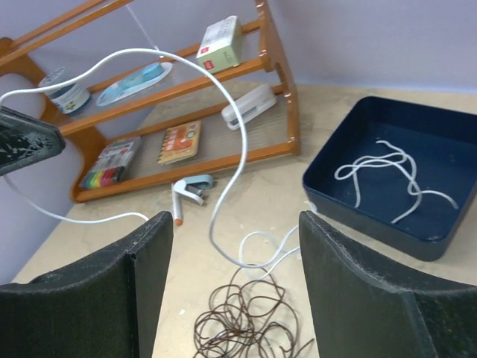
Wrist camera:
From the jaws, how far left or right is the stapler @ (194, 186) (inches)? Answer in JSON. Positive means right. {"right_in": -3.0}
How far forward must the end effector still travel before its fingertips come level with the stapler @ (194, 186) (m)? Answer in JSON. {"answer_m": 0.274}
